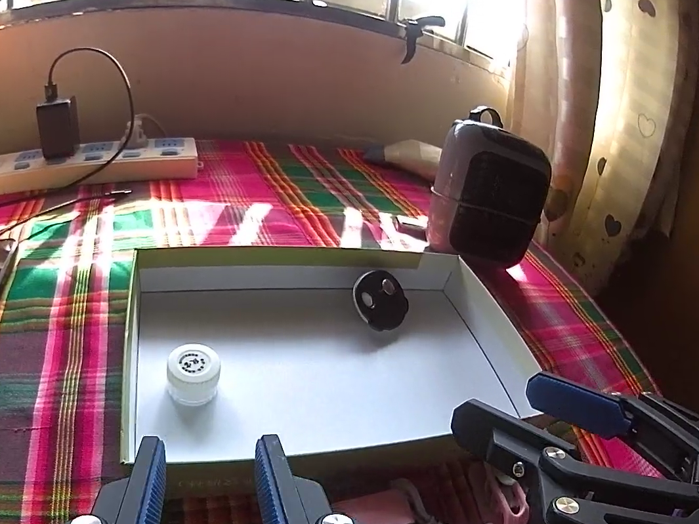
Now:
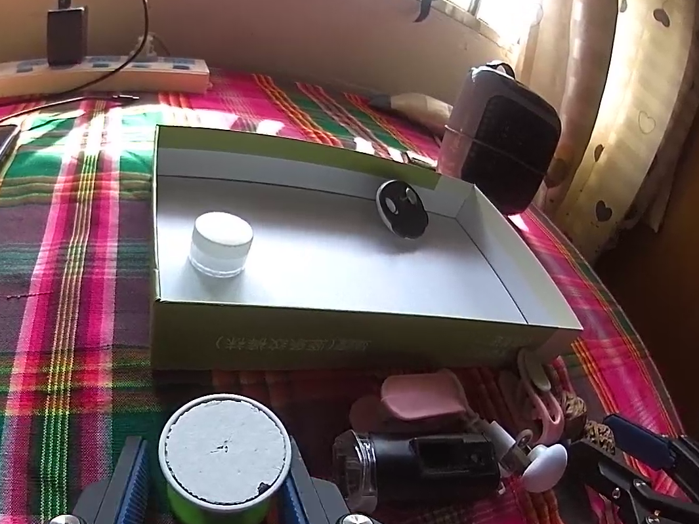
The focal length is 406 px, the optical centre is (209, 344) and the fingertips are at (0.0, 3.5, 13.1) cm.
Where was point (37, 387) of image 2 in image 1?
[43, 512]
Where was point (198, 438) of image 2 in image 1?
out of view
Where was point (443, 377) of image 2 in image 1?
[398, 493]
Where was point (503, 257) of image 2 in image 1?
[488, 331]
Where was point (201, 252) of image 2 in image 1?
[174, 388]
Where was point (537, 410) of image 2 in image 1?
[499, 505]
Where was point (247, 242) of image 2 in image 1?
[215, 375]
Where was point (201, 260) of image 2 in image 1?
[176, 392]
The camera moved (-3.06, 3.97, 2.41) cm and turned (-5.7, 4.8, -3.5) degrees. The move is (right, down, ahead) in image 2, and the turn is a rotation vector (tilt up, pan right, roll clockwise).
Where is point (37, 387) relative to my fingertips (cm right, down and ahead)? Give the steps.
Same point in image 1: (43, 512)
Lens distortion: too large to triangulate
Estimated depth ≈ 13.7 cm
Right of the camera ≈ -6.2 cm
Down from the camera ≈ 1.6 cm
From the fingertips = (right, down, depth) - fingertips = (-6.2, 1.6, 13.7) - (0.0, 3.5, 13.1) = (-6.2, -1.9, 0.6) cm
Between the fingers? no
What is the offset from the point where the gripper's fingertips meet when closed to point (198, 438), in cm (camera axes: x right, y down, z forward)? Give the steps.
Same point in image 1: out of view, so can't triangulate
Estimated depth ≈ 10.3 cm
Right of the camera = (x - centre x) × depth / focal length = (198 - 209) × 10.3 / 406 = -0.3 cm
Down from the camera = (y - centre y) × depth / focal length = (438 - 344) × 10.3 / 406 = 2.4 cm
From the fingertips = (right, down, depth) - fingertips = (-0.3, 2.4, 10.3) - (0.0, 3.5, 13.1) = (-0.3, -1.1, -2.8) cm
Between the fingers? maybe
